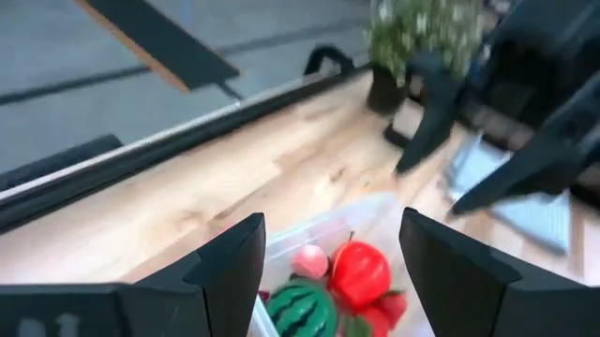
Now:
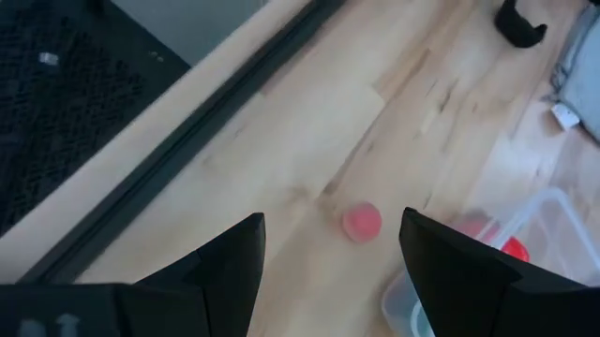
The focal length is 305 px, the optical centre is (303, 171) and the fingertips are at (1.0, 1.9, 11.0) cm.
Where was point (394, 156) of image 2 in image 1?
[284, 204]
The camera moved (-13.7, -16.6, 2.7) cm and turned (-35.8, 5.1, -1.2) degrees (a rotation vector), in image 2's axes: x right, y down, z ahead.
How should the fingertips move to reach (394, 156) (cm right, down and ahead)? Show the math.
Match in image 1: (284, 204)
Lens distortion: small
Corrected for the turn = (284, 204) rotated by (35.8, -5.1, 1.2) degrees = (252, -4)
Parallax in y = -4 - 156 = -160 px
Pixels from centre = -4 - 171 = -175 px
Depth = (focal length · move down - pixels from centre · move ahead) / parallax = (305 · (-16.6) - (-175) · 2.7) / (-160) = (-5063 - (-472.5)) / (-160) = -4590.5 / (-160) = 28.7 cm
Right of the camera = (x - centre x) · depth / focal length = (394 - 303) · 28.7 / 305 = 8.6 cm
Down from the camera = (y - centre y) · depth / focal length = (156 - 171) · 28.7 / 305 = -1.4 cm
Offset = (right, down, depth) - fingertips = (8.6, -1.4, 28.7) - (1.0, 1.9, 11.0) = (7.6, -3.3, 17.7) cm
Between the fingers? no
